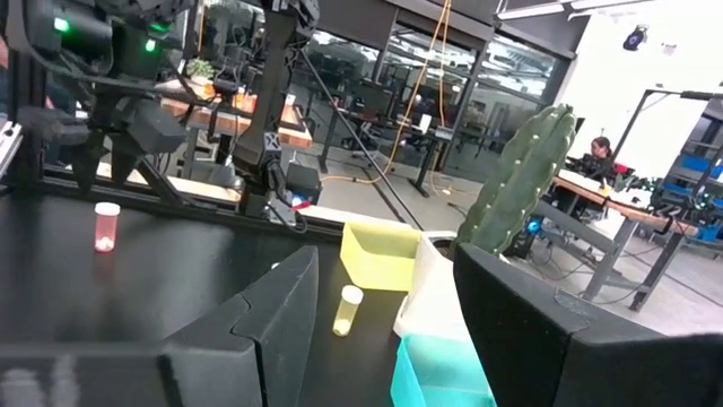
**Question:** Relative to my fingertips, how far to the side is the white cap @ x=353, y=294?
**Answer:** Left by 1.8 cm.

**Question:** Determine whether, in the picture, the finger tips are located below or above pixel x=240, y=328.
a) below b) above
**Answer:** b)

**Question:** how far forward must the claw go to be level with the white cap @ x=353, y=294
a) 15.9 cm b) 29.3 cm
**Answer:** b)

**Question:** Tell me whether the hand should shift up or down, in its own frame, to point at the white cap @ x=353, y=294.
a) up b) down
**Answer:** b)

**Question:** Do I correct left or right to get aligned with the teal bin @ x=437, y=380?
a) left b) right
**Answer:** b)

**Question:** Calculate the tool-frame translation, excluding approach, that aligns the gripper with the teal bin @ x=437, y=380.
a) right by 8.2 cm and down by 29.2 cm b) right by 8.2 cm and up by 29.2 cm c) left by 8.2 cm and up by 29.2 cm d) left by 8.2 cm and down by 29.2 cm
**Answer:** a)

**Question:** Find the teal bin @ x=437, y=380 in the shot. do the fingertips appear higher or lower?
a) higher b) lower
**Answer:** a)

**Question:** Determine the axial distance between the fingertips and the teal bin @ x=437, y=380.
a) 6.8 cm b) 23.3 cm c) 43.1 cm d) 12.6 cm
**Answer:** b)

